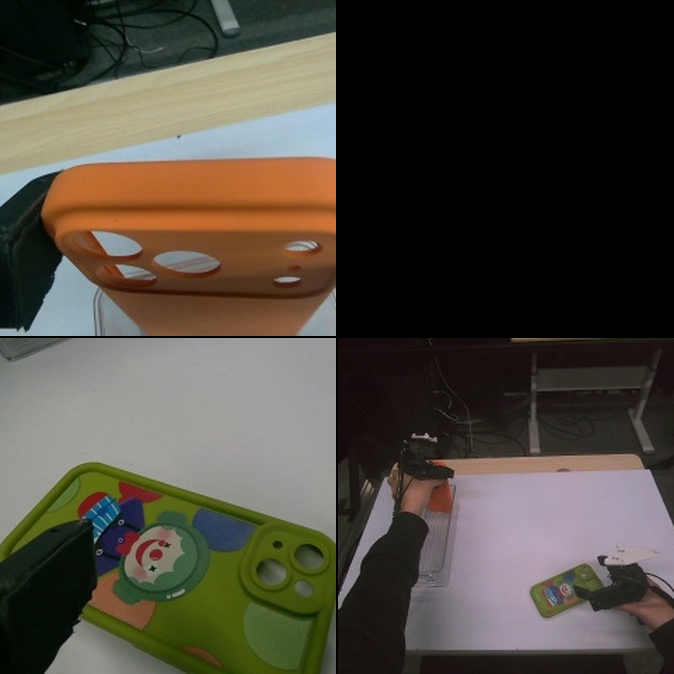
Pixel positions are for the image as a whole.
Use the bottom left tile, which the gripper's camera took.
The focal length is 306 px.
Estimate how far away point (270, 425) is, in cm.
20.3
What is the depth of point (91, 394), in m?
0.241
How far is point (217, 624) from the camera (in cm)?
12.0
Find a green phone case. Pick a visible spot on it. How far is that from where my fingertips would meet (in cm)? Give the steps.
Where the fingertips would meet: pixel (235, 523), depth ≈ 11.2 cm
Green phone case: pixel (195, 575), depth ≈ 13.2 cm
Forward = object depth - fingertip depth = 13.2 - 11.2 = 2.0 cm
Right of the fingertips ≈ -1.6 cm
Down from the fingertips ≈ 2.4 cm
Distance = √(forward² + right² + down²) = √(2.0² + (-1.6)² + 2.4²) = 3.5 cm
